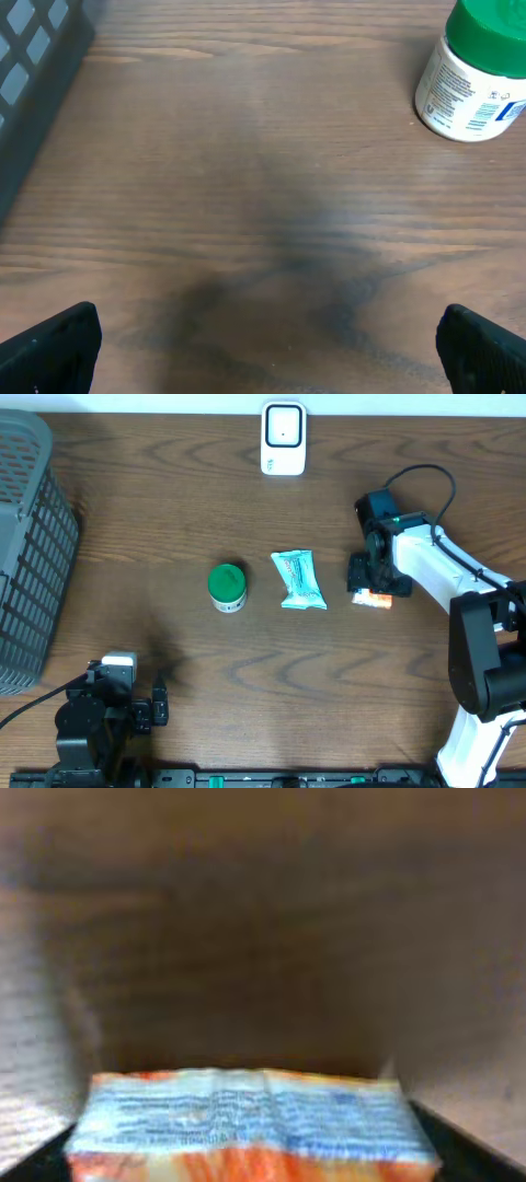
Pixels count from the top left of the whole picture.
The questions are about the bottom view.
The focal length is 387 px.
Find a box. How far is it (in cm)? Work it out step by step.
Location: (251, 1143)
Edges: (67, 1141), (430, 1141)
Apparent size = 430 - 67 = 363 px
True size ≈ 6.8 cm
Distance = focal length × true size / apparent size = 387 × 6.8 / 363 = 7.2 cm
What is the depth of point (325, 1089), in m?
0.088
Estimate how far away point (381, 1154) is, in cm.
6.9
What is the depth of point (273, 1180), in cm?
6.5
